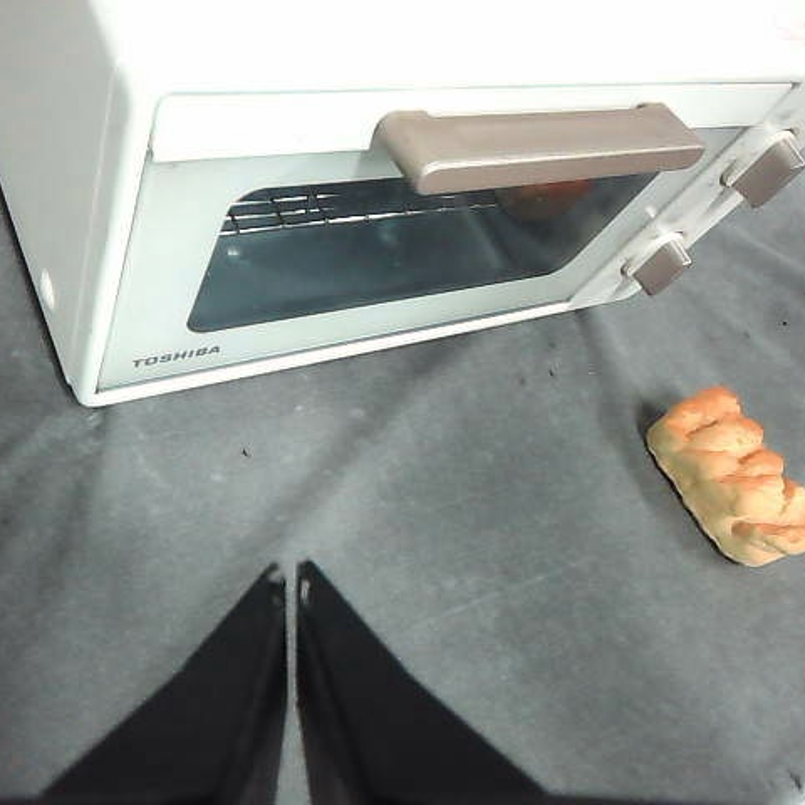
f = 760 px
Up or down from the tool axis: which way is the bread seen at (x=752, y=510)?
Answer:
down
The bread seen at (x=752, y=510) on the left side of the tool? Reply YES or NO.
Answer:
NO.
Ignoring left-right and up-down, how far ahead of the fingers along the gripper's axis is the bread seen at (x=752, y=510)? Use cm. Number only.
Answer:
27
